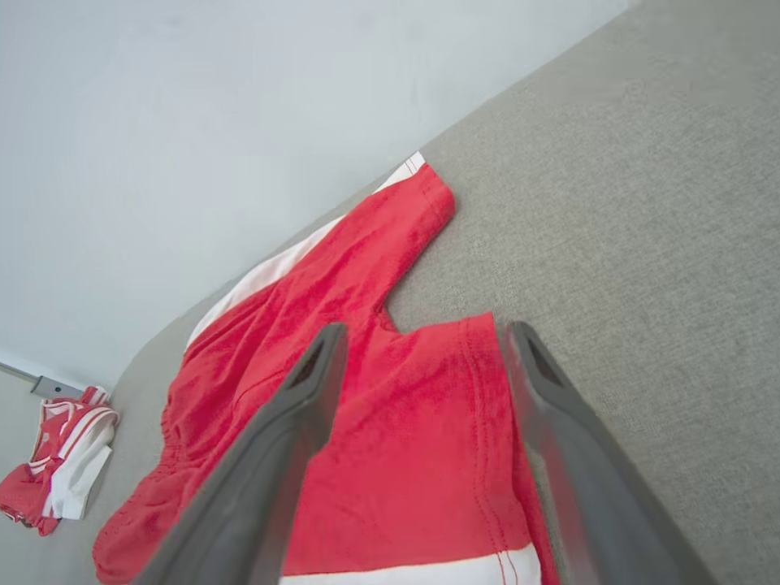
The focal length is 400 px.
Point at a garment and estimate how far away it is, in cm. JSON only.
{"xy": [40, 494], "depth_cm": 41.6}
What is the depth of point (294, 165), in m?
0.601
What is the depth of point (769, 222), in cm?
17.2
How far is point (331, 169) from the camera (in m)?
0.609
